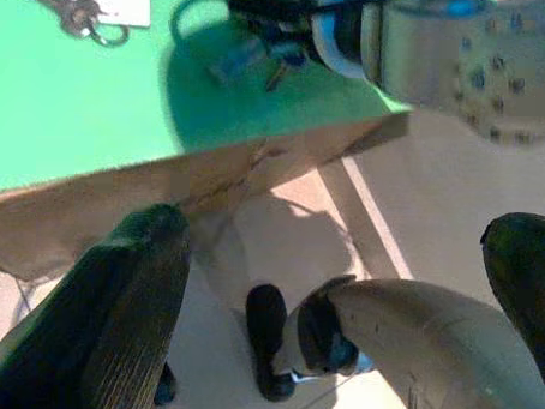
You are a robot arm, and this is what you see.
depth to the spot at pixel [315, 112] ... 33.7 cm
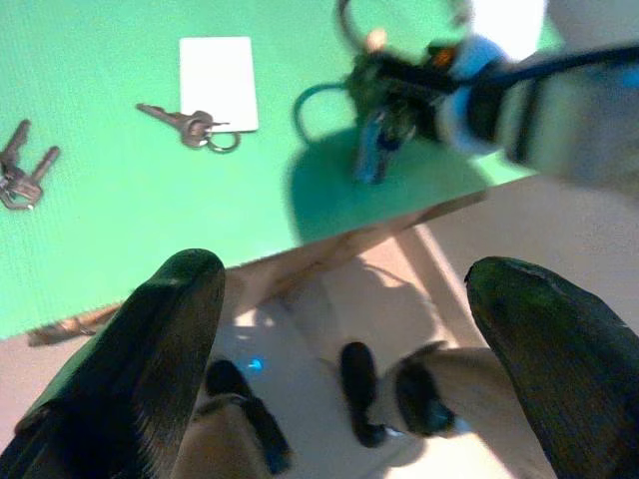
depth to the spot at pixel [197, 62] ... 28.8 cm
